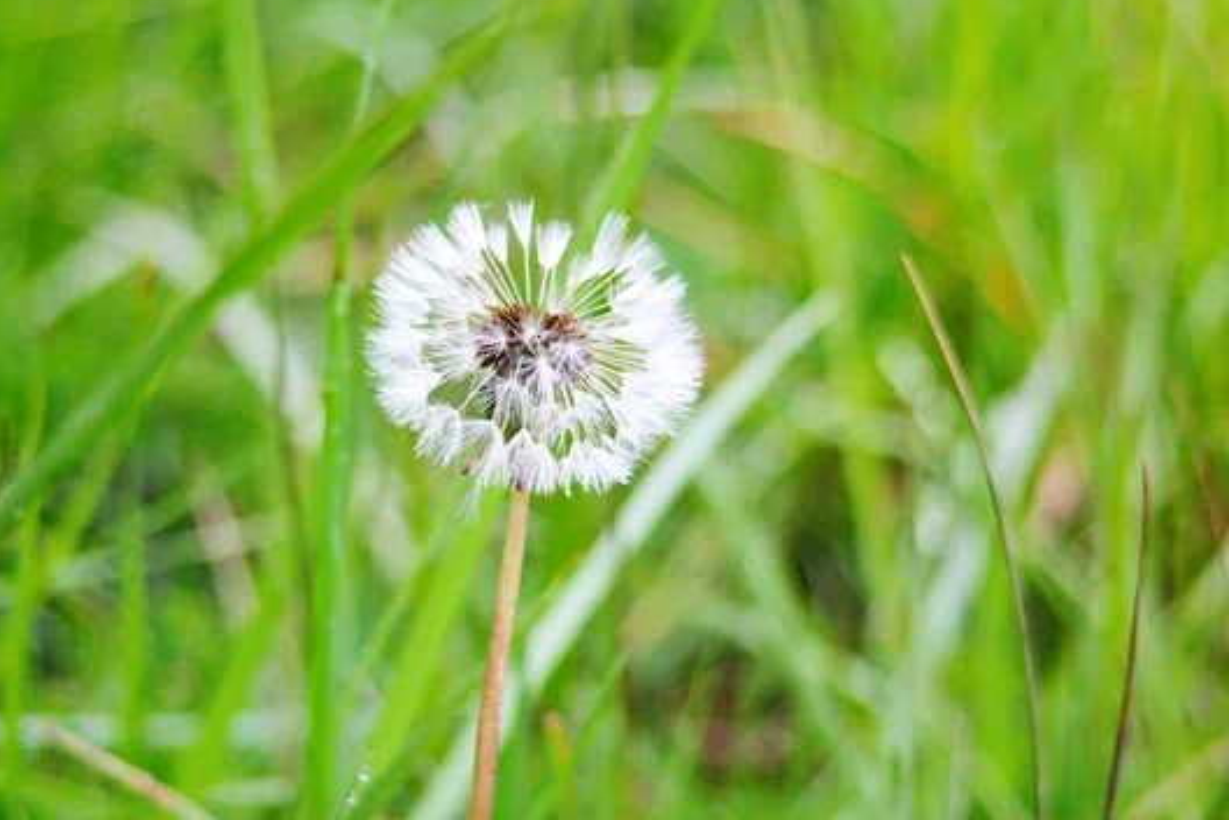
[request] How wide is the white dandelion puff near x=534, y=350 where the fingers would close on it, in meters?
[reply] Maybe 0.041 meters.
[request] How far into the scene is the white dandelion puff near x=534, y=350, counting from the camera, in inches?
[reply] Depth: 10.2 inches.
